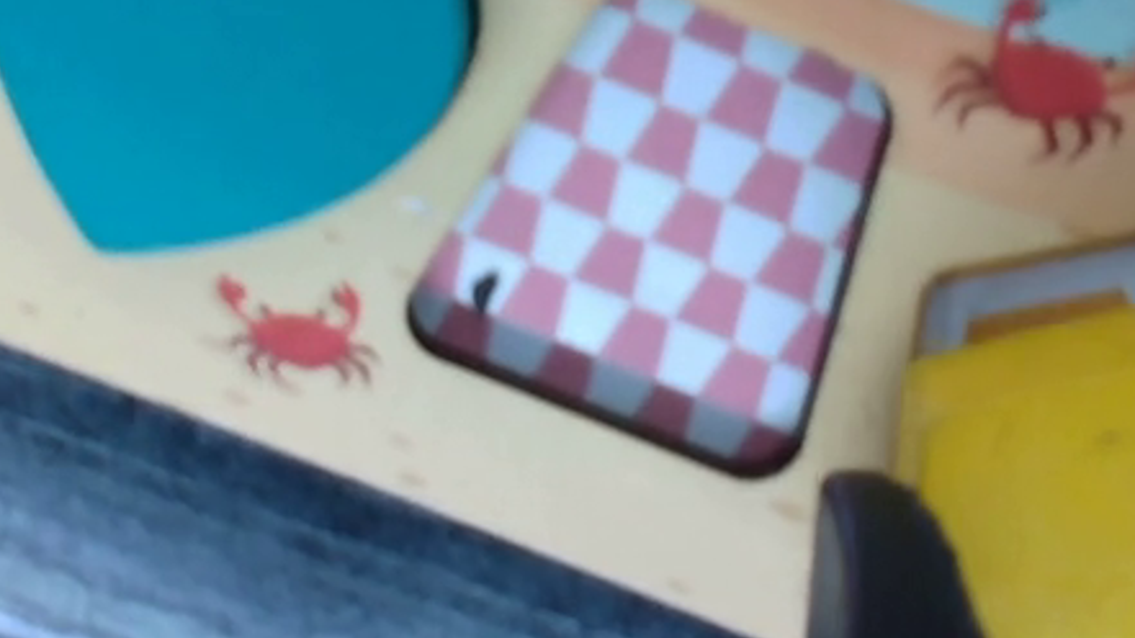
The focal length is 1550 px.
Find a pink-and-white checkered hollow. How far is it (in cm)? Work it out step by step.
Position in the image: (642, 266)
Endpoints: (588, 411), (746, 25)
Size in the image = √((746 − 588)² + (411 − 25)²) = 417 px
Physical size ≈ 2.8 cm
Depth = focal length × physical size / size in the image = 1550 × 2.8 / 417 = 10.4 cm
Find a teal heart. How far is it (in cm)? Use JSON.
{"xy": [230, 37], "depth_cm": 9.0}
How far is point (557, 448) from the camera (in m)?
0.102
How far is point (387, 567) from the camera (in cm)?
11.7
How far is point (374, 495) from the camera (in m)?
0.115
